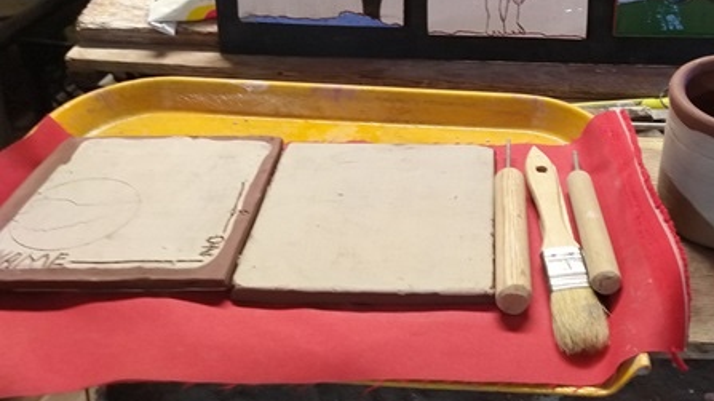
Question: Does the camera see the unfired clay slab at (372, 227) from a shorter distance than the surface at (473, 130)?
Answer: Yes

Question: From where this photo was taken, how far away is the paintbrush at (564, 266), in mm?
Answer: Approximately 900 mm.

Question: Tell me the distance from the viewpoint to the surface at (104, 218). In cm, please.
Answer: Approximately 94.0 cm.

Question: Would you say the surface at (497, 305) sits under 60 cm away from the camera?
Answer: No

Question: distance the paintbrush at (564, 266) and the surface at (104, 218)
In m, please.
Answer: It's about 0.321 m.

